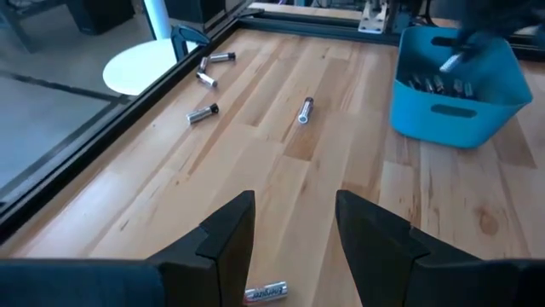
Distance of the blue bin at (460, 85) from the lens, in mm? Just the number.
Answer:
451
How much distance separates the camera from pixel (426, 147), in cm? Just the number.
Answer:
37
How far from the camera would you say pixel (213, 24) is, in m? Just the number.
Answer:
3.01
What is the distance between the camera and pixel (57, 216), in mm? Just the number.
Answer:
307
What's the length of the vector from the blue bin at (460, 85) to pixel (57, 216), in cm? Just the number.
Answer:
60
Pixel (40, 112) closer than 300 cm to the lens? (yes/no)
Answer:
yes
